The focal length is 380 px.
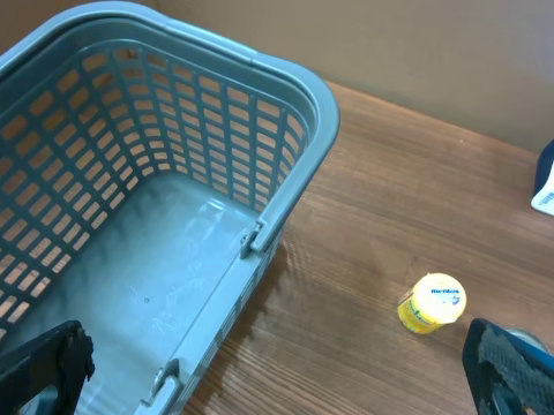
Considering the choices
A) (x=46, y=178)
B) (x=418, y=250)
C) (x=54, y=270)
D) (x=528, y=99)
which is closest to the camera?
(x=46, y=178)

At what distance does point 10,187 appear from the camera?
38.1 cm

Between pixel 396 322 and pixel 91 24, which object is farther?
pixel 396 322

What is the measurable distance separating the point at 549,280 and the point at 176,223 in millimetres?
544

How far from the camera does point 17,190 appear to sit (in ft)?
1.261

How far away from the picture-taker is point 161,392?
0.674 feet

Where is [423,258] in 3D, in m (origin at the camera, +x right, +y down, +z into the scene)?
(0.214, 0.075, 0.548)

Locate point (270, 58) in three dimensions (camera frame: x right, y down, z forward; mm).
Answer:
(-6, -136, 340)

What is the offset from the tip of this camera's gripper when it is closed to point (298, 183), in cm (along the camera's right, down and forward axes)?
(1.6, -5.1, 17.7)

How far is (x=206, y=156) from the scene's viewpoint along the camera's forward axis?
0.496 m

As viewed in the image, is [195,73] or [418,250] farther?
[418,250]

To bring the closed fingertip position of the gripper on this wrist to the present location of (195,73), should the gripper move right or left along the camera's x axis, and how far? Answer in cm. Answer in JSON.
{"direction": "left", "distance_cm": 8.3}

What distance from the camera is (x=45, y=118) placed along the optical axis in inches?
14.91

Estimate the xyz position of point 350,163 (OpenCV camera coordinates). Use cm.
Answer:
(12.4, -7.5, 63.3)

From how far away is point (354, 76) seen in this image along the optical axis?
0.712m

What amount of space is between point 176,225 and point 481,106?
0.548 meters

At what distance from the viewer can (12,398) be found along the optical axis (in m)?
0.069

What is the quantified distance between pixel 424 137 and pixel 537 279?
0.938ft

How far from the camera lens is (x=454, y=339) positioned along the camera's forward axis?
49.1cm

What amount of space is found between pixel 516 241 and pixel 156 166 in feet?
1.813

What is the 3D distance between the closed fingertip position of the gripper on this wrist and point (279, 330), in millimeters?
421

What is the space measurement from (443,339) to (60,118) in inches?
21.12

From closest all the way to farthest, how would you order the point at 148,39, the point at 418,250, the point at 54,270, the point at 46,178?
the point at 148,39 < the point at 46,178 < the point at 54,270 < the point at 418,250

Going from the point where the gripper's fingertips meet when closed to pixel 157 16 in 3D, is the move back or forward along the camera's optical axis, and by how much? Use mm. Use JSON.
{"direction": "forward", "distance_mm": 276}

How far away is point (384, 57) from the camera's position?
2.137 ft

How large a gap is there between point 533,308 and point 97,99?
0.625 meters

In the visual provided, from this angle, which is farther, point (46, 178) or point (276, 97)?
point (46, 178)
